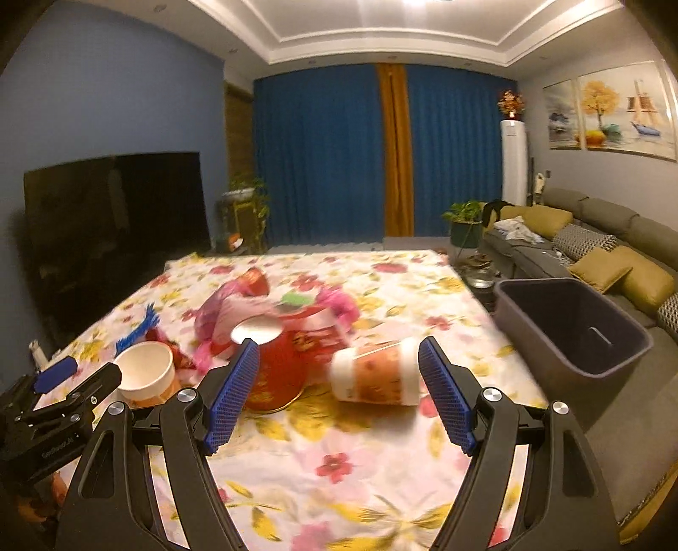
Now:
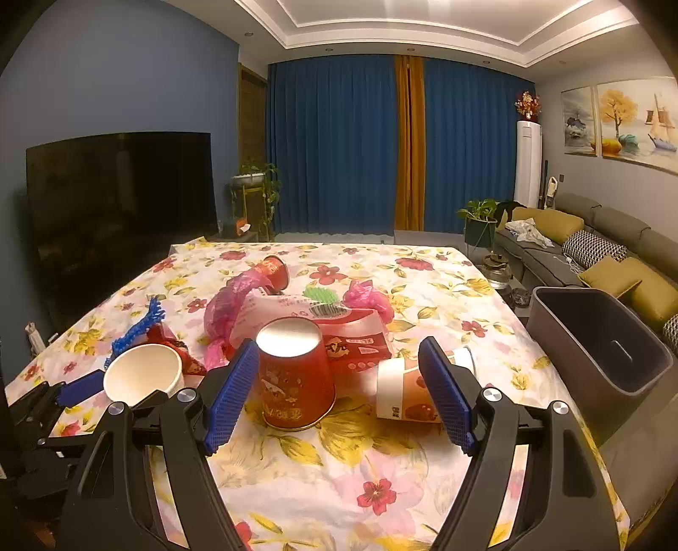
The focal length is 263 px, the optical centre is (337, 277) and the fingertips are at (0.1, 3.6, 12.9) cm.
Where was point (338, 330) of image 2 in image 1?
[300, 324]
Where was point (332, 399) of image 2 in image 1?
[301, 386]
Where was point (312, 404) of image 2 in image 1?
[281, 389]
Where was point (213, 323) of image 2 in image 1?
[202, 326]
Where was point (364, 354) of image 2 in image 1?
[325, 346]
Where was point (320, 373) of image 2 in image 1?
[286, 362]
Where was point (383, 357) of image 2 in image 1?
[340, 348]
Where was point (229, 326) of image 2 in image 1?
[214, 327]
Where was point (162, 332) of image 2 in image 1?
[158, 334]
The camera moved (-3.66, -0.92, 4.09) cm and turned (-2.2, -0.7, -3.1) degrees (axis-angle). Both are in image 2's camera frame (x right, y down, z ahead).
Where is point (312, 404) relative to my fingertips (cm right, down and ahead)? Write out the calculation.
Match in image 1: (281, 389)
Lens distortion: too large to triangulate
Depth ≈ 19.6 cm
Right of the camera ≈ -2.1 cm
Down from the camera ≈ 10.3 cm
From the fingertips = (right, down, depth) - fingertips = (-2.1, 10.3, 19.6) - (0.1, 3.6, 12.9) = (-2.2, 6.7, 6.7) cm
Would closing now pinch that exact spot? no
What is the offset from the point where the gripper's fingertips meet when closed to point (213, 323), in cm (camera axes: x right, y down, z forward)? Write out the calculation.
Match in image 1: (202, 326)
Lens distortion: too large to triangulate
Depth ≈ 27.8 cm
Right of the camera ≈ -14.4 cm
Down from the camera ≈ 5.3 cm
From the fingertips = (right, down, depth) - fingertips = (-14.4, 5.3, 27.8) - (0.1, 3.6, 12.9) = (-14.5, 1.7, 14.9) cm
Would closing now pinch that exact spot? no
